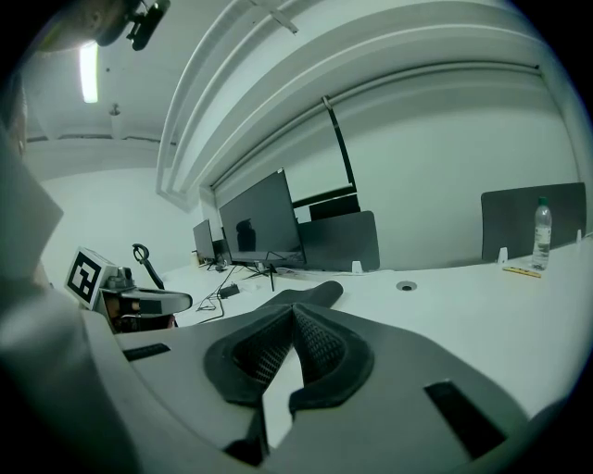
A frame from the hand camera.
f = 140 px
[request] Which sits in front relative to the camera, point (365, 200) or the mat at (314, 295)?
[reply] the mat at (314, 295)
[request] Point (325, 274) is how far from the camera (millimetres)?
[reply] about 629 mm
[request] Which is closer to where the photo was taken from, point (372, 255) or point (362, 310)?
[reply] point (362, 310)
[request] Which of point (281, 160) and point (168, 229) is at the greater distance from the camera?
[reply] point (168, 229)
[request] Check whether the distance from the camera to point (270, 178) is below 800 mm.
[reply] yes
